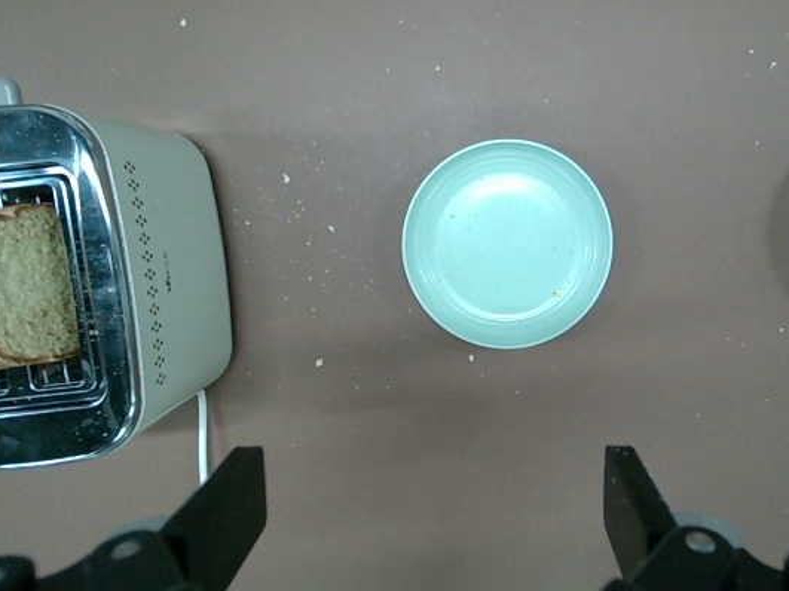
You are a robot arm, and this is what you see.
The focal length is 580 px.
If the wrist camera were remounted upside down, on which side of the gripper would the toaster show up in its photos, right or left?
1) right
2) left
1
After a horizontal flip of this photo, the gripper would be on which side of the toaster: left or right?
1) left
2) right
1
